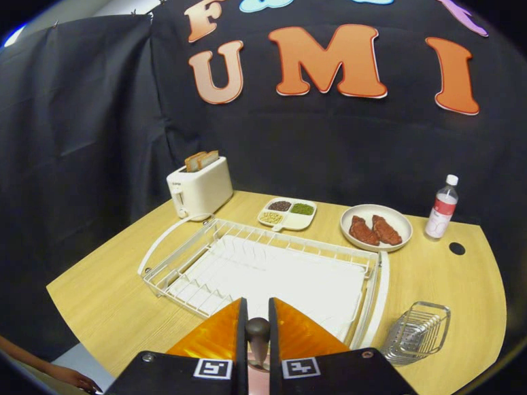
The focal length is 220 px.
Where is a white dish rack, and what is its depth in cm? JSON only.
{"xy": [194, 255], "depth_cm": 46.6}
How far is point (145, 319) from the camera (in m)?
0.319
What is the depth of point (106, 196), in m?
0.829
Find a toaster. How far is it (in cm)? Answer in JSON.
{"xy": [200, 189], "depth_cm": 57.4}
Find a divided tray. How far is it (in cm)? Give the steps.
Pixel: (288, 215)
Edges: (258, 214), (315, 214)
Size in pixels = 315 − 258 = 57 px
Actual size ≈ 15.5 cm
Depth = focal length × actual size / size in pixels = 220 × 15.5 / 57 = 59.8 cm
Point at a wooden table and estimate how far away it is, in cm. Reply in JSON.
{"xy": [106, 303], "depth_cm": 34.4}
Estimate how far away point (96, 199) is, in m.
0.793
